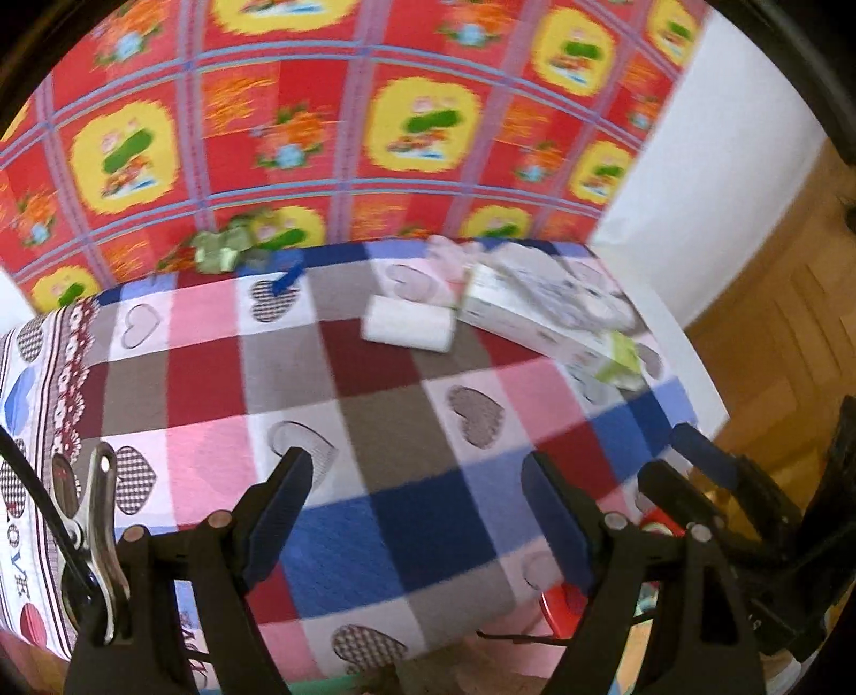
1. Does the right side of the frame lie nearer to the green crumpled wrapper than the left side does?
A. yes B. no
B.
2. Looking from the camera, on which side of the green crumpled wrapper would you fail to find the white folded tissue wad, right or left?
A. right B. left
B.
